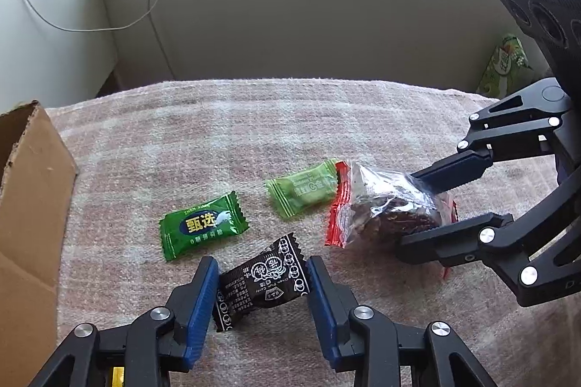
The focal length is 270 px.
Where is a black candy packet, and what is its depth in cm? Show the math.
Pixel: (260, 288)
Endpoints: (246, 261), (268, 308)
Apparent span = sqrt((268 - 246)**2 + (308 - 261)**2) = 52 px
Physical span ~ 2.2 cm
Depth = focal length * physical span / apparent span = 270 * 2.2 / 52 = 11.4 cm
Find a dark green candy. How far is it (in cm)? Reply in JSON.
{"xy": [202, 226], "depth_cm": 13.2}
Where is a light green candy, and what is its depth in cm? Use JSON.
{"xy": [303, 189], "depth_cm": 14.7}
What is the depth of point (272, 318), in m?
0.111
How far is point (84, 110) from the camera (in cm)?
19.9
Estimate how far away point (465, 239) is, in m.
0.087
